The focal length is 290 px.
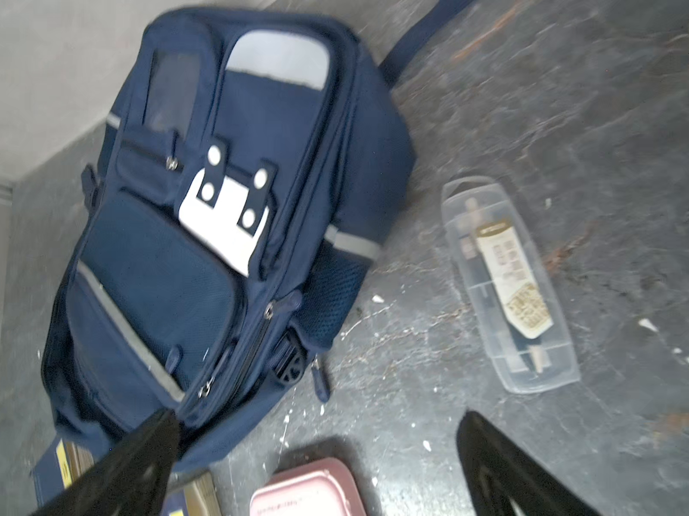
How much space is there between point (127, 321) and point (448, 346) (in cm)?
29.9

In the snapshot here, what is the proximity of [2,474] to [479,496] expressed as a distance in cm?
73.5

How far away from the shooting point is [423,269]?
0.236 m

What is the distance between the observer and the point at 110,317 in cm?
27.8

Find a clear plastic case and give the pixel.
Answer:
[509, 286]

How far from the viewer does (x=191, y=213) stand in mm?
269

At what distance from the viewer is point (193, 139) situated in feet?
0.904

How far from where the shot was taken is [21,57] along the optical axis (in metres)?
0.350

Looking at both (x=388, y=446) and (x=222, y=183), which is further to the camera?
(x=222, y=183)

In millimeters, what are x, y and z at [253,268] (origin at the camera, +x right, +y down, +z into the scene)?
(-75, 8, 230)

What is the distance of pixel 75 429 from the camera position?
0.277 m

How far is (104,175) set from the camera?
13.23 inches

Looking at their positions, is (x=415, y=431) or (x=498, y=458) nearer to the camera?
(x=498, y=458)

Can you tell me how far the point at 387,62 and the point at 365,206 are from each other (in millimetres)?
151

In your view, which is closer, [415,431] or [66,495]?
[66,495]

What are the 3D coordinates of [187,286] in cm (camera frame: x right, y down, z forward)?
(-14.4, 2.4, 25.1)

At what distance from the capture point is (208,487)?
0.896ft

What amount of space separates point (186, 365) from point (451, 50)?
0.337 m
